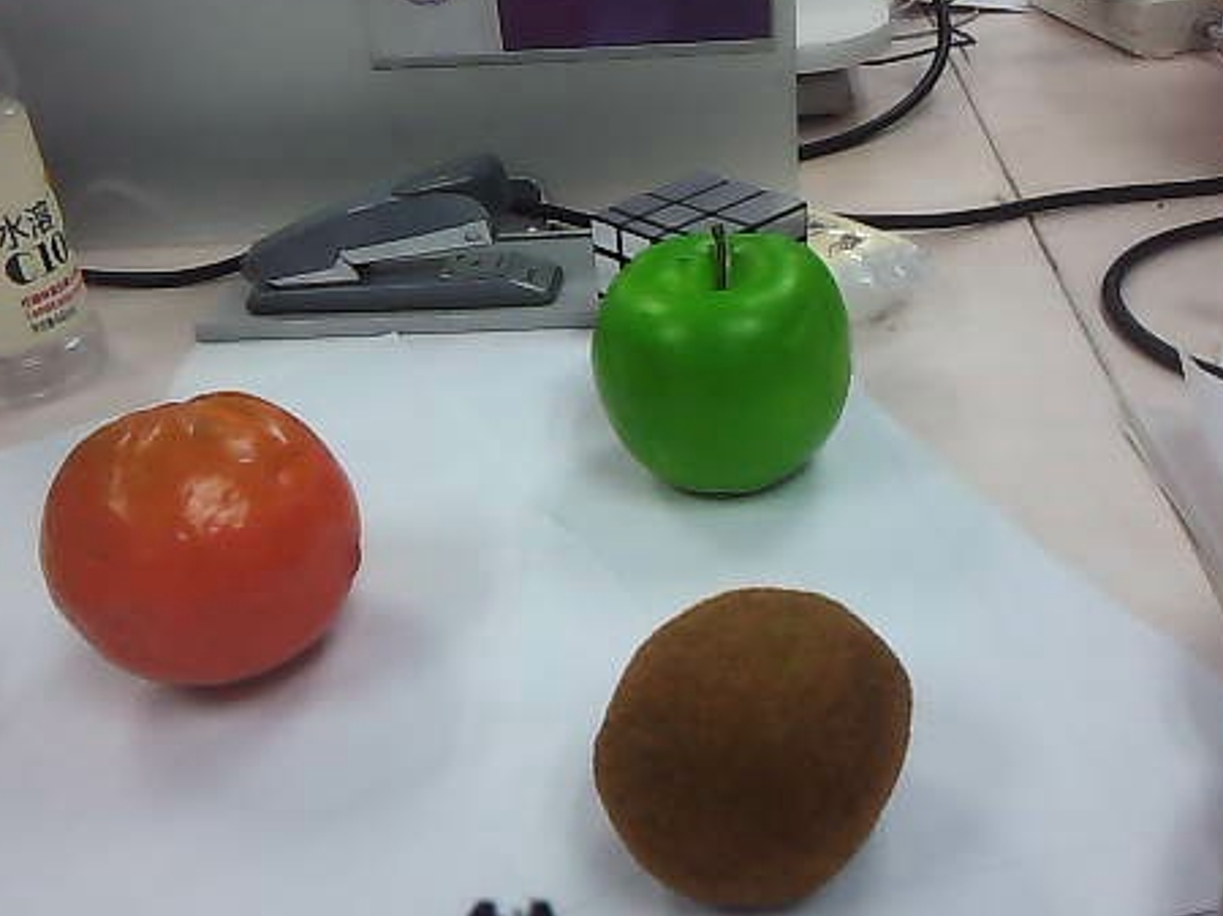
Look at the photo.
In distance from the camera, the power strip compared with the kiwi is farther.
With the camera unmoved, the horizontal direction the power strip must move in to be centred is left.
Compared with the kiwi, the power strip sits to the right in the photo.
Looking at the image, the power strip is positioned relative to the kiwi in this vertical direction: up.
